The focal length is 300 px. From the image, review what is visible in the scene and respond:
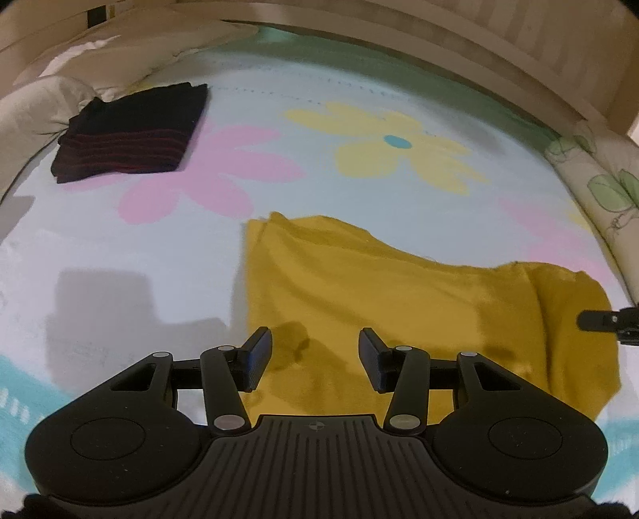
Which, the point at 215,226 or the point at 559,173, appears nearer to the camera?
the point at 215,226

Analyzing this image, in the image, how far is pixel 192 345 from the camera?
0.196 m

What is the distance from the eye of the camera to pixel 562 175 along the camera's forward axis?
57.4 centimetres

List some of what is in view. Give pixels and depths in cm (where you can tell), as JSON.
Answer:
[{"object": "flowered bed sheet", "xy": [160, 248], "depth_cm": 24.0}, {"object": "mustard-yellow small garment", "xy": [399, 292], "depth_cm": 25.5}, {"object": "leaf-print quilt", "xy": [599, 188]}, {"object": "wooden headboard", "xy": [479, 40], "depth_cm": 64.0}]

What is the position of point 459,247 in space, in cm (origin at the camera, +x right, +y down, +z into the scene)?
(16.6, -2.5, 31.9)

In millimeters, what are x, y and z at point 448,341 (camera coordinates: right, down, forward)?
(113, 62, 233)

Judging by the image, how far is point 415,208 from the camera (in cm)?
34.3

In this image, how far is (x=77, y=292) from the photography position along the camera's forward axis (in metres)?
0.194

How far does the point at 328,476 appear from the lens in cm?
4.6

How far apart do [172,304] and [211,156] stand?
0.204 m

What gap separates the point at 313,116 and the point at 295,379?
399 mm

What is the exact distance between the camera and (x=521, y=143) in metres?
0.641

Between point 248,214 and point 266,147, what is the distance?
5.02 inches

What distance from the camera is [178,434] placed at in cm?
5.3

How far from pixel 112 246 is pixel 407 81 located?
789 millimetres

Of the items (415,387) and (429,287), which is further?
(429,287)

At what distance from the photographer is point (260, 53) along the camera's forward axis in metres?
0.603

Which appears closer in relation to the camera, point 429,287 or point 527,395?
point 527,395
